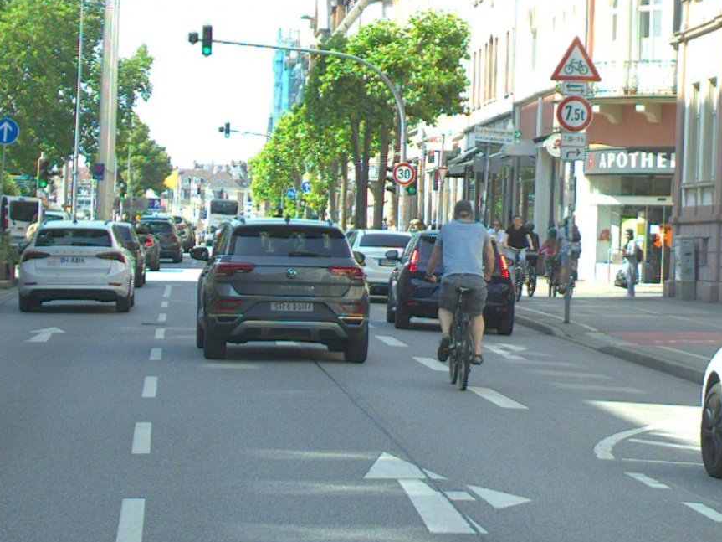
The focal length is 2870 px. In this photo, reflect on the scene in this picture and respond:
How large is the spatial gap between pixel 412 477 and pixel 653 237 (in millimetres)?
51365

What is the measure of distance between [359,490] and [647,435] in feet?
19.8

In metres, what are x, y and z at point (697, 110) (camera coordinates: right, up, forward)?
(8.96, 4.25, 76.28)

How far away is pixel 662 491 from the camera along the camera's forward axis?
1689 cm

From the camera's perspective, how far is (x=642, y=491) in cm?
1687

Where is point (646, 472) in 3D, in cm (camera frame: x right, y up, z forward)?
(183, -128, 1834)

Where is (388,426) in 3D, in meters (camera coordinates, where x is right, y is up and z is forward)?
(0.20, -1.13, 20.92)

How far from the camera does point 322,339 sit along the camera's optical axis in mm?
30329

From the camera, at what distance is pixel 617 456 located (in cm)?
1961

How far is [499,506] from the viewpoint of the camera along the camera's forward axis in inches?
602

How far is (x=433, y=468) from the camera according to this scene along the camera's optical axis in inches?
690

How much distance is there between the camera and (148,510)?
48.9 ft

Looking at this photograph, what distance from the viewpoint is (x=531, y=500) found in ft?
51.8

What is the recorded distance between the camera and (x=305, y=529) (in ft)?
46.4
